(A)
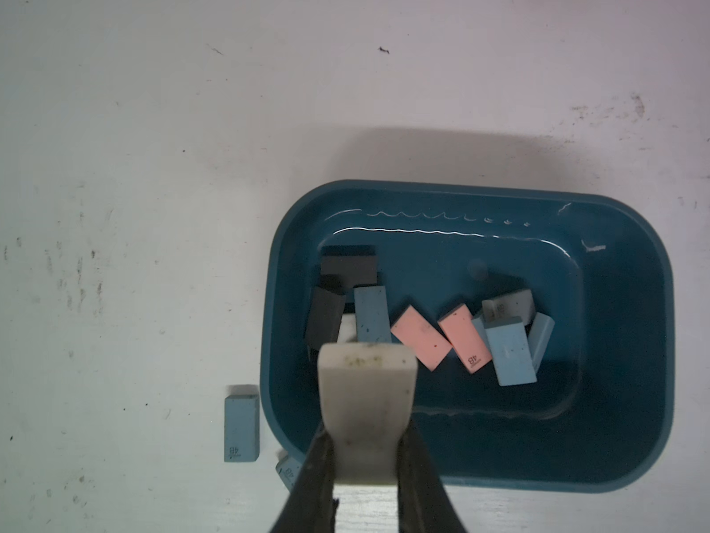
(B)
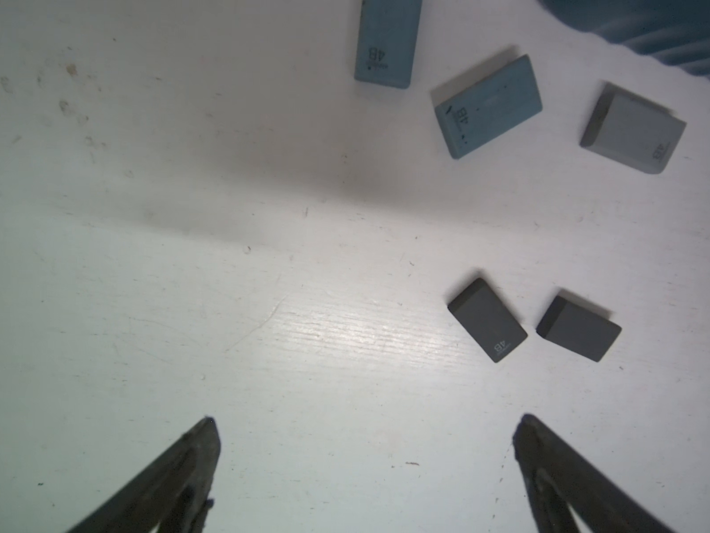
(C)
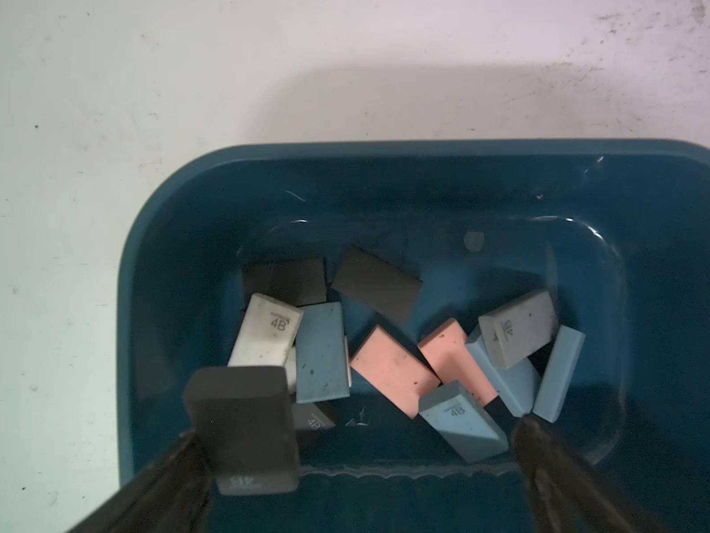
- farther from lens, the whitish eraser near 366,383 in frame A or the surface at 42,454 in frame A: The surface at 42,454 in frame A.
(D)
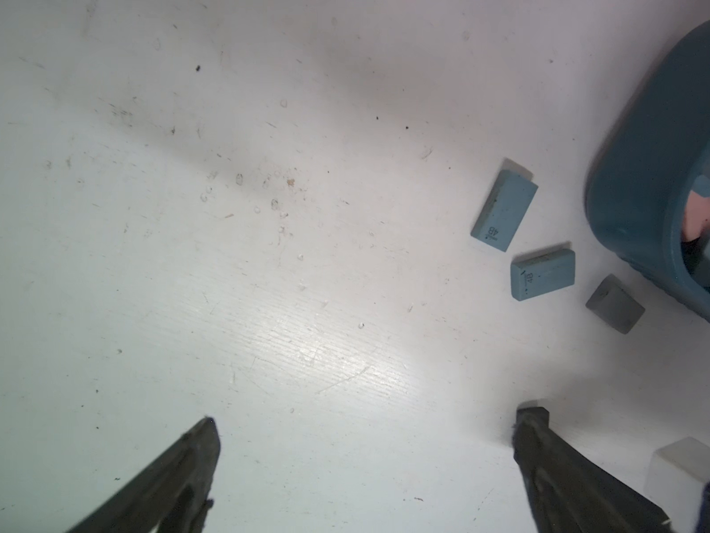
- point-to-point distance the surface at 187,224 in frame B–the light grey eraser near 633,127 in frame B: 8.8 inches.
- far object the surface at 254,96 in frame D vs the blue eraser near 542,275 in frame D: The blue eraser near 542,275 in frame D.
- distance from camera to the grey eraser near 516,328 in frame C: 5.7 inches.
